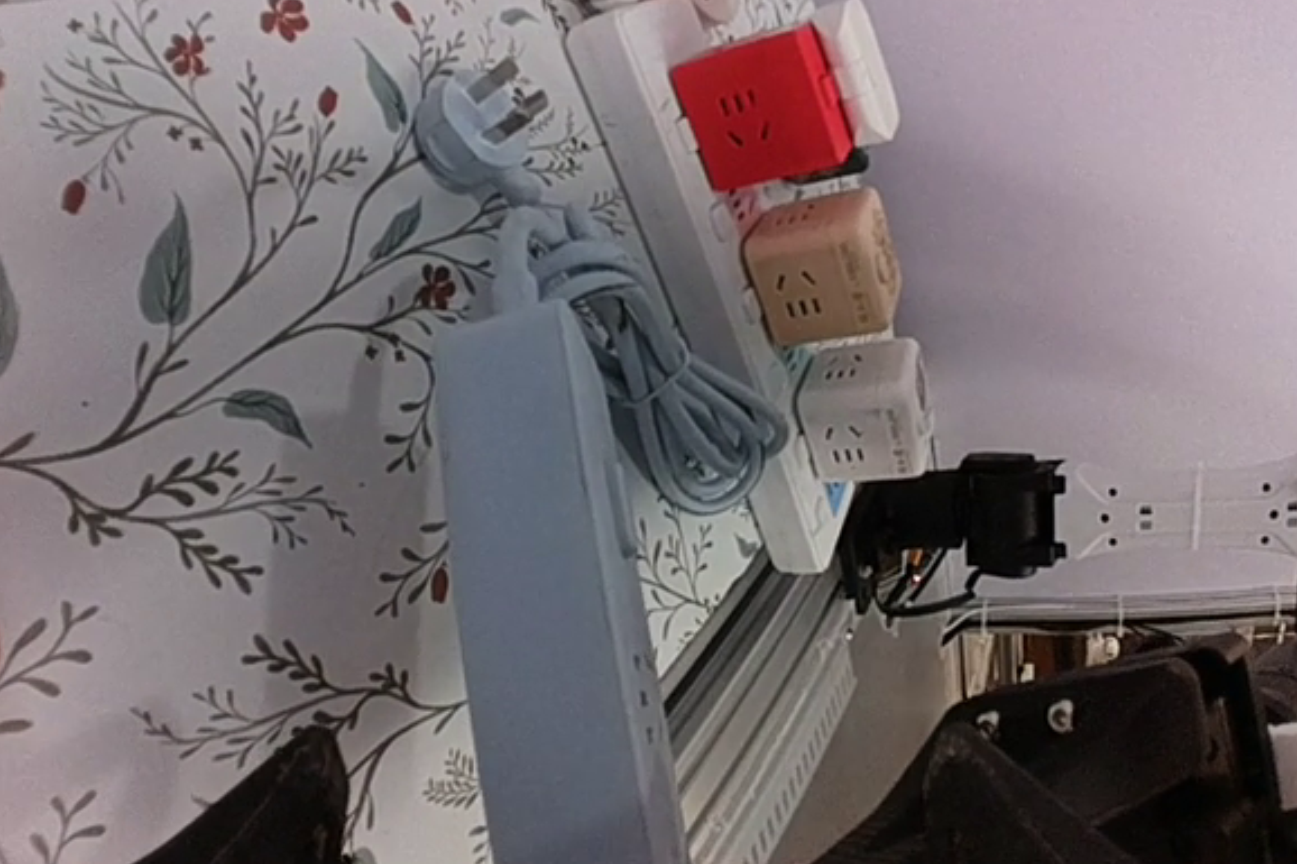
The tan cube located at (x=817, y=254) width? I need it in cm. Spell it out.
six centimetres
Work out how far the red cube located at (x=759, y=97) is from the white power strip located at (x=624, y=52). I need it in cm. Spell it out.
six centimetres
